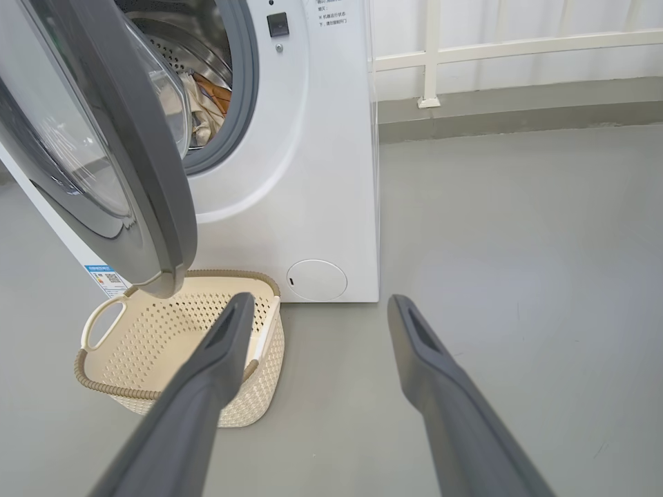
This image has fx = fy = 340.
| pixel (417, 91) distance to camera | 113 cm |
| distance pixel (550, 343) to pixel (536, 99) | 94 cm |
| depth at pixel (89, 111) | 16 cm |
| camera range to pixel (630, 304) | 55 cm |
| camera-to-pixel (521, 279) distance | 63 cm |
